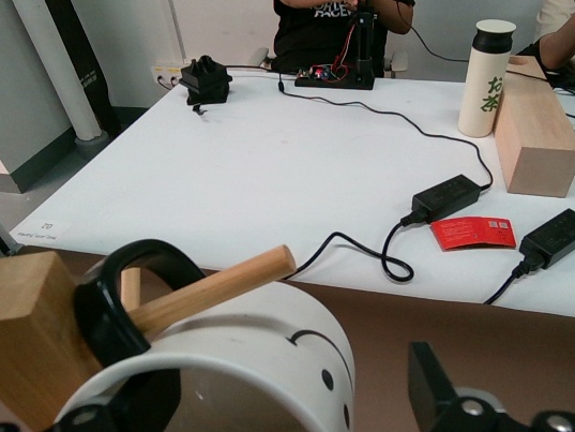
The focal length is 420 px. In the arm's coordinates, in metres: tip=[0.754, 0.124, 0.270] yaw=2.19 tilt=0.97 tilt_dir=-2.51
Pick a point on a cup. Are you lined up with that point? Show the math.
Cup: at (254, 343)
Spot straight below the gripper: (295, 354)
Error right in the picture ~ -0.010 m
Error up in the picture ~ -0.015 m (measured in the arm's xy plane; from this camera angle, the point appears above the landing spot)
Picture right, in the arm's axes = (cos(yaw), sin(yaw)) = (cos(2.19), sin(2.19)) = (-0.580, 0.814)
Picture up, in the arm's axes = (-sin(yaw), cos(yaw)) = (-0.814, -0.580)
Move = error right * picture right + error up * picture up = -0.010 * (-0.580, 0.814) + (-0.015) * (-0.814, -0.580) = (0.018, 0.001) m
New position = tip + move = (0.754, 0.124) + (0.018, 0.001) = (0.772, 0.125) m
Length of the move = sqrt(0.018**2 + 0.001**2) = 0.018 m
Lined up (within 0.02 m)? 0.018 < 0.02, so yes
